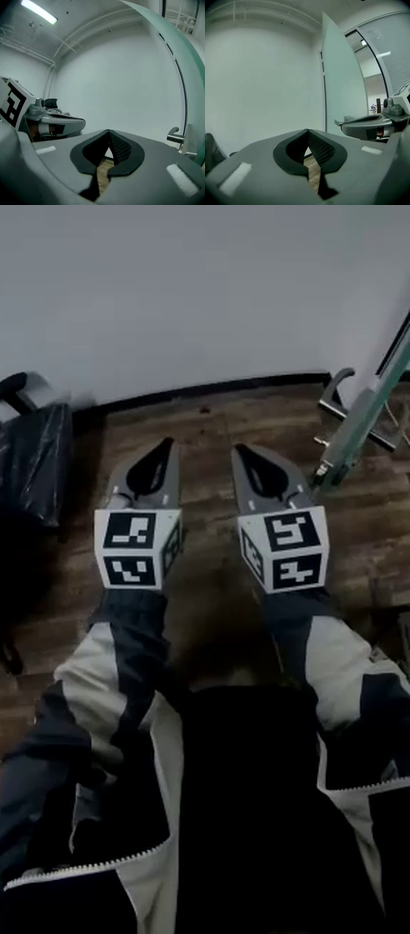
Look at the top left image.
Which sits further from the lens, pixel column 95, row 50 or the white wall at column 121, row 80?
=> pixel column 95, row 50
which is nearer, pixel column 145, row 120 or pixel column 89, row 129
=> pixel column 145, row 120
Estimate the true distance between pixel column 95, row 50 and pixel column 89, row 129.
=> 180.2 centimetres
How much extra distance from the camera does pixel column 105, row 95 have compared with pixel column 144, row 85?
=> 28.4 centimetres
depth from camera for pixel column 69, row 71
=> 162.5 centimetres
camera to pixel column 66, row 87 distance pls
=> 158.1 centimetres
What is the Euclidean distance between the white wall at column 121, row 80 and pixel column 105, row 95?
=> 36.7 centimetres
